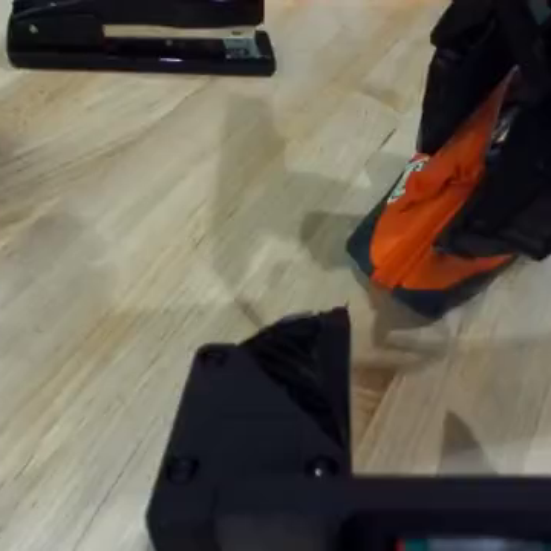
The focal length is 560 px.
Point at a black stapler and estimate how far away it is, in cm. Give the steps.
Position in the image: (198, 37)
Edge pixels: (8, 38), (268, 38)
Size in pixels = 268 - 8 = 260 px
Real size: about 18.0 cm
Depth = focal length * real size / size in pixels = 560 * 18.0 / 260 = 38.8 cm
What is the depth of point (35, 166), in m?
0.35
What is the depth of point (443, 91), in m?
0.28
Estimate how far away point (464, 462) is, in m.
0.32
